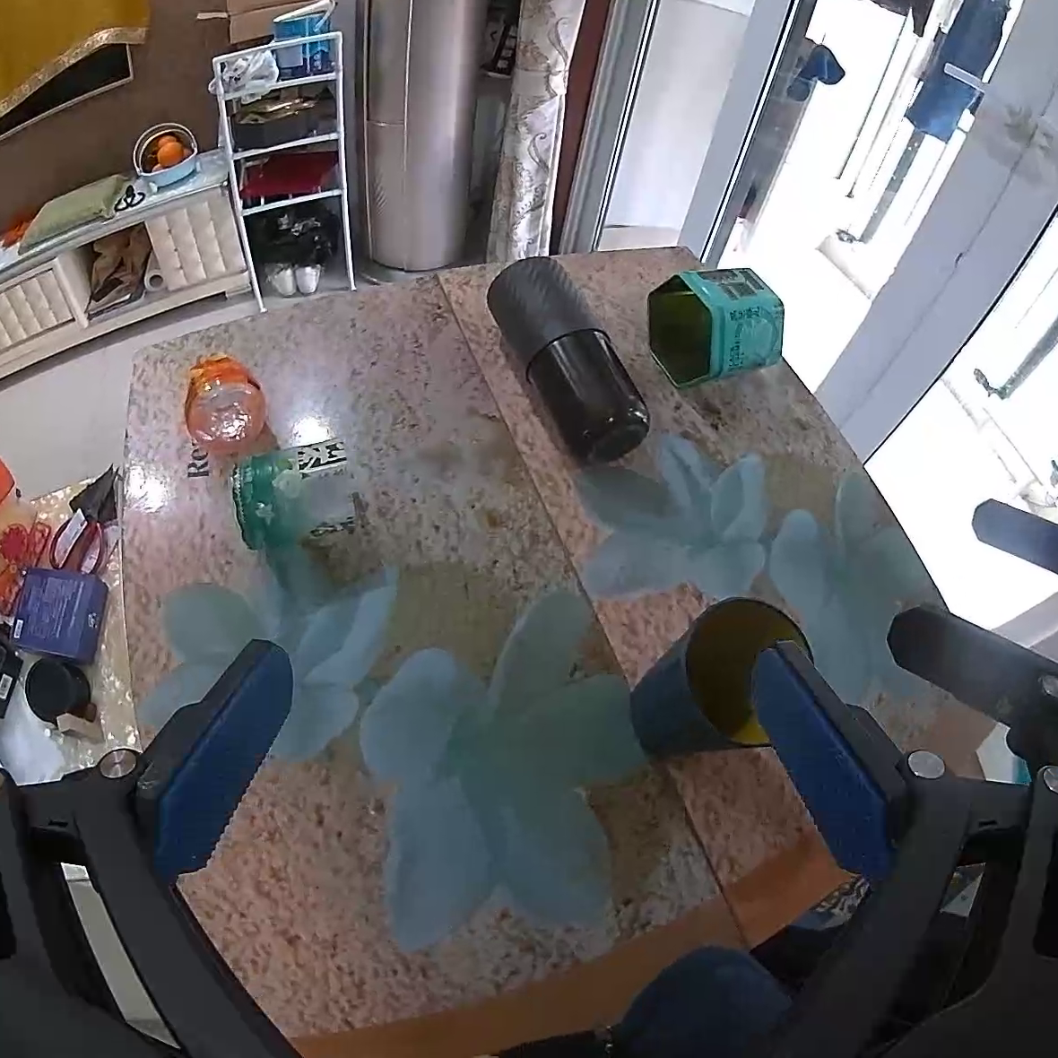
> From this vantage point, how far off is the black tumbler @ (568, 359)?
41.5 centimetres.
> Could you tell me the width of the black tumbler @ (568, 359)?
7.2 centimetres.
